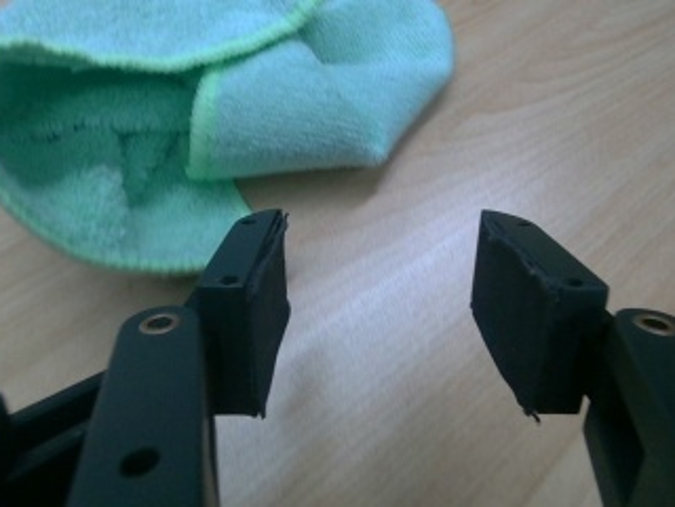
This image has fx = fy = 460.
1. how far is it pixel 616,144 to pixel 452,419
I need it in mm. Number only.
135
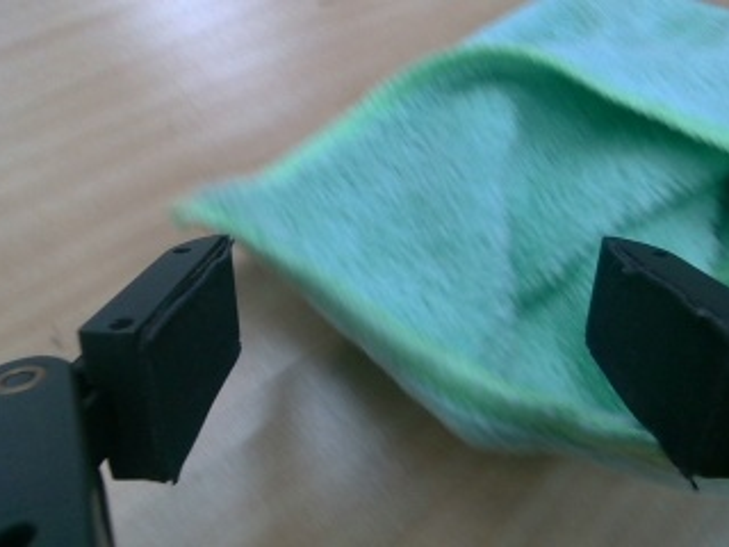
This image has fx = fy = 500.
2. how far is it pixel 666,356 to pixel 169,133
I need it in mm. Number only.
163
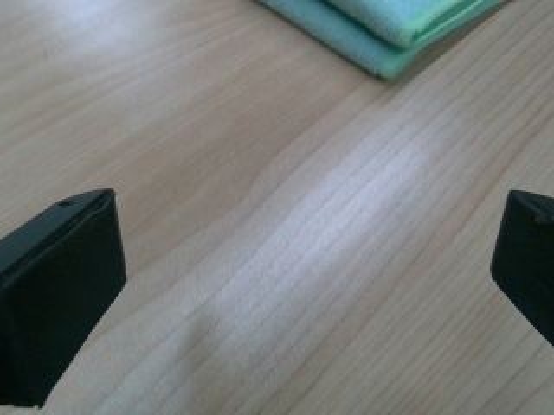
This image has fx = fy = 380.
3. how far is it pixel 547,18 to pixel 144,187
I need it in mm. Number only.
225
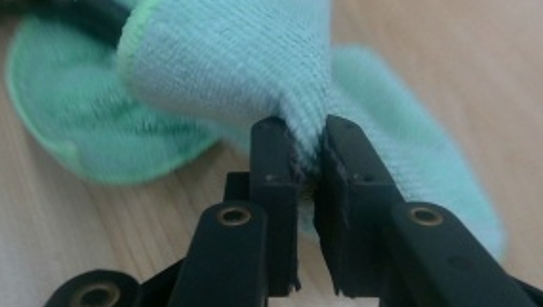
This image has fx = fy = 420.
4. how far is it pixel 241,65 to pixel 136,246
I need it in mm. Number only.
100
